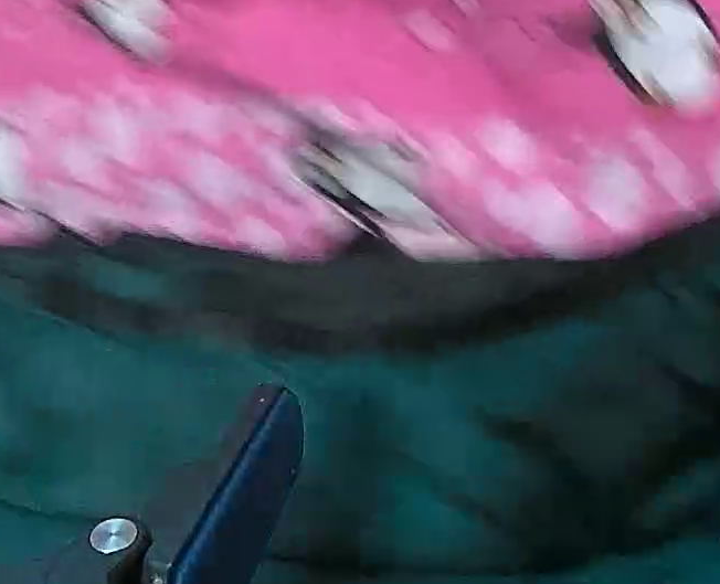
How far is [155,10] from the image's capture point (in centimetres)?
22.9

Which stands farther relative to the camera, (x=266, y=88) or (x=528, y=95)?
(x=266, y=88)

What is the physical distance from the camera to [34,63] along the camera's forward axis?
26.0cm

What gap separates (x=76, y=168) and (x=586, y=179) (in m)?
0.206

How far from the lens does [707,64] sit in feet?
0.582

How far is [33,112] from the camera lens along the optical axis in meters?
0.270

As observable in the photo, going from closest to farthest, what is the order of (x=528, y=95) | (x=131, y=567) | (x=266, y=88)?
(x=131, y=567), (x=528, y=95), (x=266, y=88)

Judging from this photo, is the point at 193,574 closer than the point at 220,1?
Yes

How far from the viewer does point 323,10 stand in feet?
0.687

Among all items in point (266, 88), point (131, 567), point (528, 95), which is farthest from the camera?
point (266, 88)

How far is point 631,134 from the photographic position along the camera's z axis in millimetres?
196

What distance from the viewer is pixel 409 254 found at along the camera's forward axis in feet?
0.765

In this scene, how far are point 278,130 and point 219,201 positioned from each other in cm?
4.0

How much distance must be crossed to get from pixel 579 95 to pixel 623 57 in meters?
0.018

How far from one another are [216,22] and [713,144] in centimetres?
17.2

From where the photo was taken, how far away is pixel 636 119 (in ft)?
0.633

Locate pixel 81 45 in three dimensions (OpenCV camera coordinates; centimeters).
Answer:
(-11.7, -9.4, 24.8)

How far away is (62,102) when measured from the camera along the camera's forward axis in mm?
262

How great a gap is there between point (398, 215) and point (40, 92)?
0.548 ft

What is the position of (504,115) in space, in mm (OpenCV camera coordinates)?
(45, -56, 206)

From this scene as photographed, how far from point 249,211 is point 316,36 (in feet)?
0.236

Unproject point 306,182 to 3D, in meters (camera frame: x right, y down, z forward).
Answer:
(-0.020, -0.038, 0.242)
